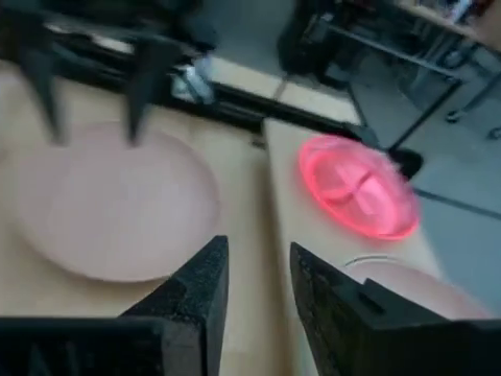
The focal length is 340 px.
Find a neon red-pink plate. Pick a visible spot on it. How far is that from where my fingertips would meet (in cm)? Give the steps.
Where the fingertips would meet: at (253, 248), depth ≈ 10.9 cm
Neon red-pink plate: at (358, 187), depth ≈ 39.7 cm
Ahead = object depth − fingertip depth = 39.7 − 10.9 = 28.8 cm
Right of the fingertips ≈ 15.1 cm
Down from the fingertips ≈ -2.3 cm
Distance = √(ahead² + right² + down²) = √(28.8² + 15.1² + (-2.3)²) = 32.6 cm
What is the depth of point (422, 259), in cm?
36.4
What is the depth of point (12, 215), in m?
0.29
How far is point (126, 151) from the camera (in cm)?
37.4
